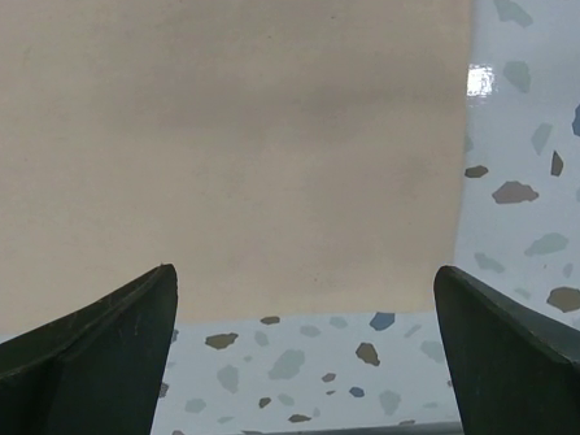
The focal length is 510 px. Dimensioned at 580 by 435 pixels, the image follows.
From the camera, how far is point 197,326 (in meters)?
0.28

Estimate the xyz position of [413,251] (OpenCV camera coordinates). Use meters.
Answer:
(0.061, 0.017, 0.249)

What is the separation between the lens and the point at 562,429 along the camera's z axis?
74mm

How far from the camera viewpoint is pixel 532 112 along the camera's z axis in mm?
214

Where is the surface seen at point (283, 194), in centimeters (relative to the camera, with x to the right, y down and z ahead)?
(-0.3, -1.1, 23.6)

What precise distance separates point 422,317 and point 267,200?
10.8 centimetres

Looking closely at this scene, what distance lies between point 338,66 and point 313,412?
0.686ft

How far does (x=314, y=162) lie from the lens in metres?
0.23

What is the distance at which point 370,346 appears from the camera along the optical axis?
0.28 metres

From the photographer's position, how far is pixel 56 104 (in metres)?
0.22

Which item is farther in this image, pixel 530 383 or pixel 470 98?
pixel 470 98

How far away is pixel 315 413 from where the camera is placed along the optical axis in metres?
0.31

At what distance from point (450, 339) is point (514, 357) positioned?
1.63 inches

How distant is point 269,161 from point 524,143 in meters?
0.11

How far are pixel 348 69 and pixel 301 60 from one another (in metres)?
0.02

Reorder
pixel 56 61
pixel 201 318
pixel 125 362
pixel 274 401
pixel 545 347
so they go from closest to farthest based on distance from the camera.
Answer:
pixel 545 347
pixel 125 362
pixel 56 61
pixel 201 318
pixel 274 401

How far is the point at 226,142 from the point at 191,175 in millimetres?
24

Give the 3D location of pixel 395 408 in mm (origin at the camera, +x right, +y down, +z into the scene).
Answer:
(64, 116, 307)

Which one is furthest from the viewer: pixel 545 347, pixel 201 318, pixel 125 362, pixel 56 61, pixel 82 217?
pixel 201 318

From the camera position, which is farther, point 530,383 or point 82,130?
point 82,130

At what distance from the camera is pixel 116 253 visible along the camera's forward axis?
25.6 centimetres

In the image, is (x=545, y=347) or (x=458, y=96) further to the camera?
(x=458, y=96)

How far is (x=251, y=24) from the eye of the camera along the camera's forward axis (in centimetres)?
19.9
